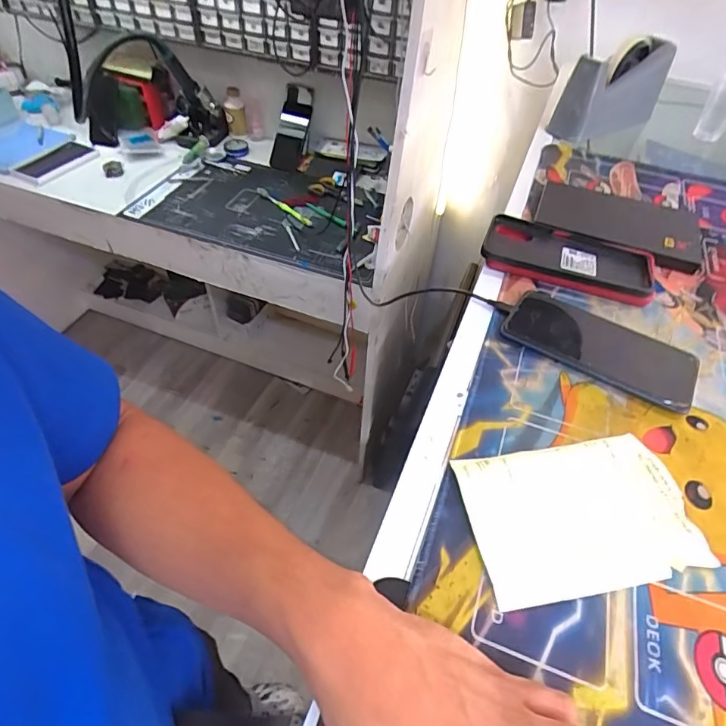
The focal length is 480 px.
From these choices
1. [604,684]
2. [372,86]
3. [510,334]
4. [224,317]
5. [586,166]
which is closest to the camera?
[604,684]

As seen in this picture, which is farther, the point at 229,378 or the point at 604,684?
the point at 229,378

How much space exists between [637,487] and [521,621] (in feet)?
0.437

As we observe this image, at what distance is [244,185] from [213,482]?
89.8cm

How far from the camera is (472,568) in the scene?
0.300 metres

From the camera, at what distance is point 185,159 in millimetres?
1101

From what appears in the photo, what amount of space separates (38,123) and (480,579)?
1394mm

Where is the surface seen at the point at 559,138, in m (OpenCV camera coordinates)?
(0.288, -0.328, 0.697)

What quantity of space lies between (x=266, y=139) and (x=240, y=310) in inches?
22.92

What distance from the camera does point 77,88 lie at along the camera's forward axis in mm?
755

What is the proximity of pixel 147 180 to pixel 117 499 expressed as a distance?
0.954m

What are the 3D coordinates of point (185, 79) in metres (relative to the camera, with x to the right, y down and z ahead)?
(-0.382, -0.610, 1.027)

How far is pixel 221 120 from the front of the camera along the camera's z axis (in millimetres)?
1112

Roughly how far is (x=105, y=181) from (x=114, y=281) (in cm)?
72.4

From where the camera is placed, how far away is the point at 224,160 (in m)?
1.101

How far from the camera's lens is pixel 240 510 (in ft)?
0.997

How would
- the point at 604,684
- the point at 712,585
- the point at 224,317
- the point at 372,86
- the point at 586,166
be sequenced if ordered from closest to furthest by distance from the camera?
1. the point at 604,684
2. the point at 712,585
3. the point at 586,166
4. the point at 372,86
5. the point at 224,317

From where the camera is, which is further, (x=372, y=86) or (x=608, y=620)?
(x=372, y=86)

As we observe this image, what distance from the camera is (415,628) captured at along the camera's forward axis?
9.88 inches

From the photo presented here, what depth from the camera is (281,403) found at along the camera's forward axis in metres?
1.658

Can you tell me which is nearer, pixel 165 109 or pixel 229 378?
pixel 165 109

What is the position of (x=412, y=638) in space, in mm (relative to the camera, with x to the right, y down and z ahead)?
(26, 142, 244)

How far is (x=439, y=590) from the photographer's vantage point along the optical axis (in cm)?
29.2
